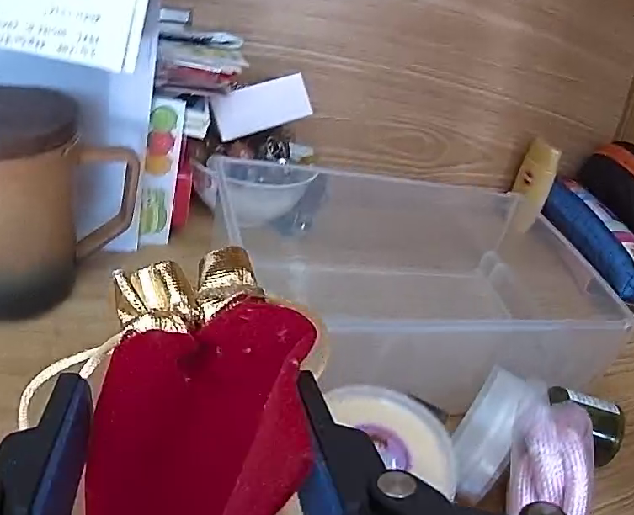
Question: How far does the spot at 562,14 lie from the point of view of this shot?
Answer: I'd estimate 467 millimetres.

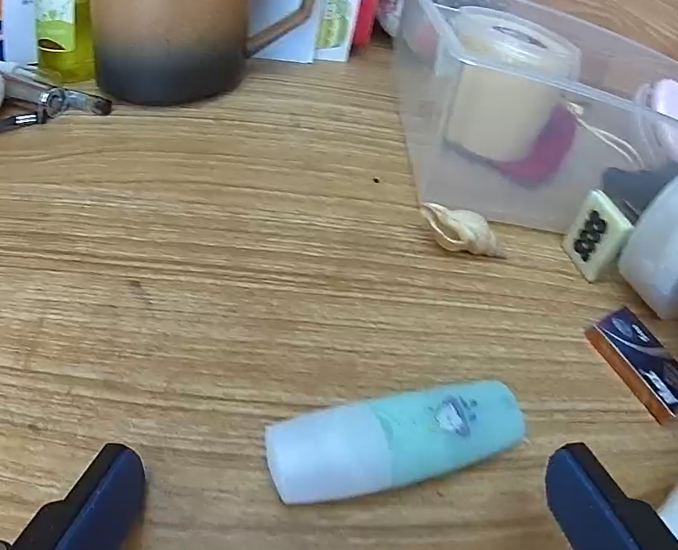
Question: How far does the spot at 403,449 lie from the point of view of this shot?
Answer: I'd estimate 116 millimetres.

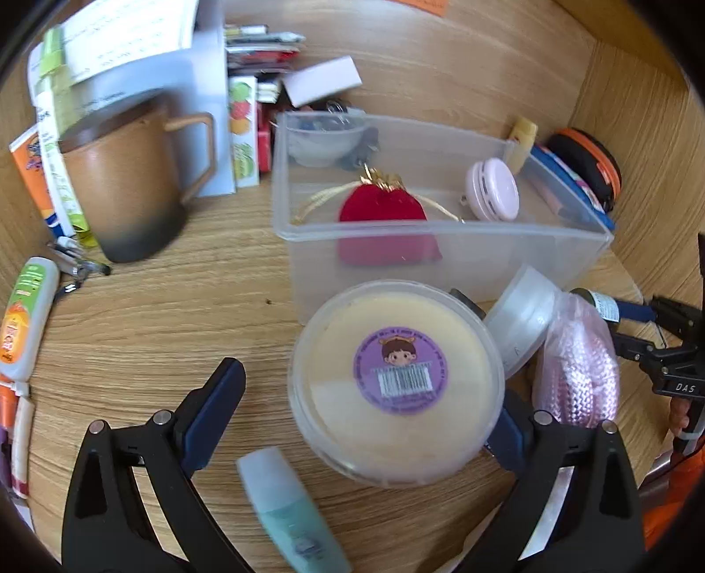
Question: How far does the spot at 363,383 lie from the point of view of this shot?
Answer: I'd estimate 73 millimetres.

